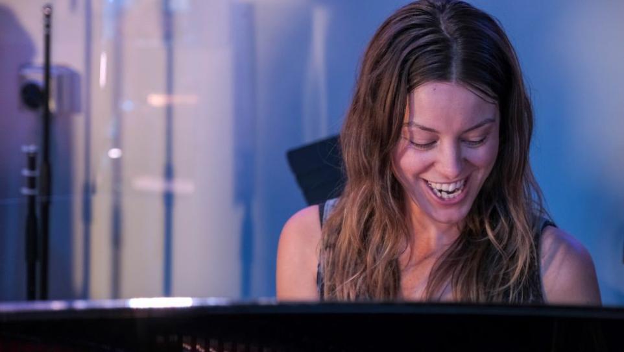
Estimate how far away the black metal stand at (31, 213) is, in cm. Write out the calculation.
Edges: (30, 145), (29, 300)
Physical size ≈ 28.5 cm
Size in pixels = √((30 - 29)² + (300 - 145)²) = 155 px
Focal length ≈ 1890 px
Depth = focal length × physical size / size in pixels = 1890 × 28.5 / 155 = 347.5 cm
